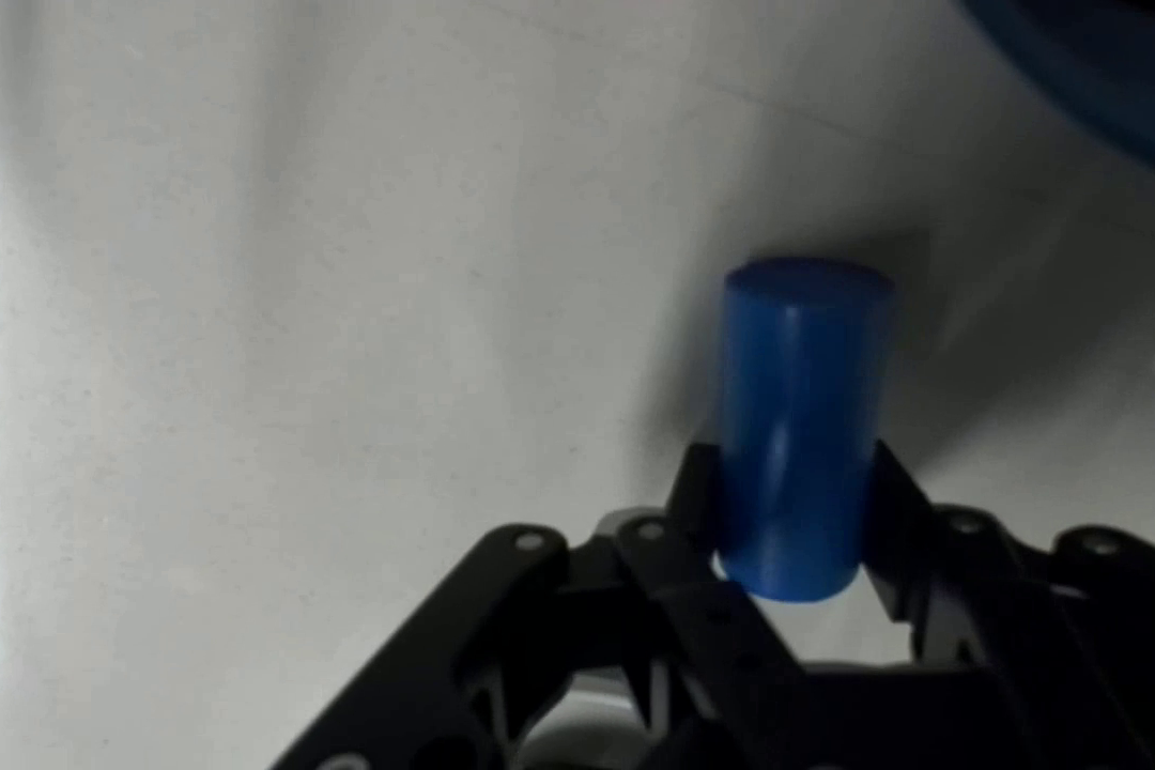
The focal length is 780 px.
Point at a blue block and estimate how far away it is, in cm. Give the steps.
Position in the image: (804, 417)
Edges: (792, 602), (811, 258)
Span in the image = sqrt((811 - 792)^2 + (602 - 258)^2) = 345 px
Physical span ≈ 6.5 cm
Distance = focal length * physical span / span in the image = 780 * 6.5 / 345 = 14.7 cm
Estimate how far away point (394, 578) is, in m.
0.17
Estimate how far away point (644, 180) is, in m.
0.14
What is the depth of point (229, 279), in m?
0.13
